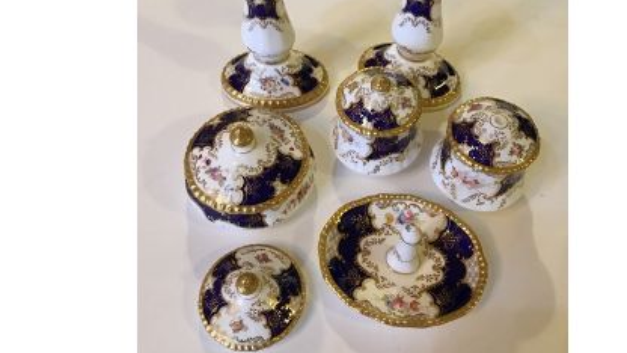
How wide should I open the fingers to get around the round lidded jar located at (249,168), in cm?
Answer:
Roughly 8.4 cm
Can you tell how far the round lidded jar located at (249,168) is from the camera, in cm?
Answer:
Roughly 64.6 cm
